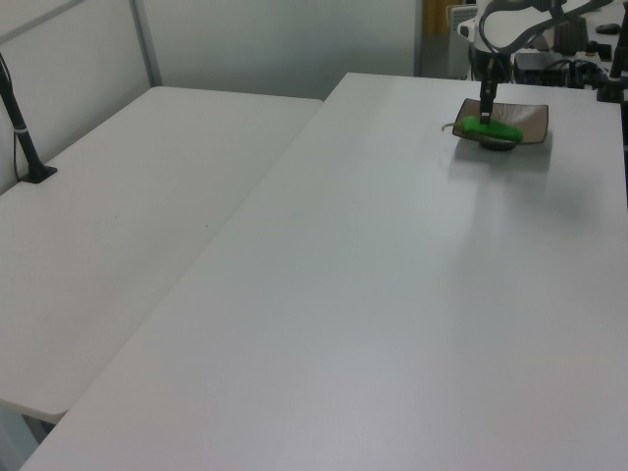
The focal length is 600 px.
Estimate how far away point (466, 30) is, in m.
1.289
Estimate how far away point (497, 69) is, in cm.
128.1
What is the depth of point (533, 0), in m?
1.036
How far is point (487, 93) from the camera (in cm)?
129.3
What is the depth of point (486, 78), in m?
1.301
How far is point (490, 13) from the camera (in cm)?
110.3
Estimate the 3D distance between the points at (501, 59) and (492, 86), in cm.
6.3
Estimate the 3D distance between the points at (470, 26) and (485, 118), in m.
0.209
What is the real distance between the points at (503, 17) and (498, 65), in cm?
20.4
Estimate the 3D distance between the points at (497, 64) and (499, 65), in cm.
0.8
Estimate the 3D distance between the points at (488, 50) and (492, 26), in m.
0.153
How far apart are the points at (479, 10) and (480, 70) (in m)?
0.132
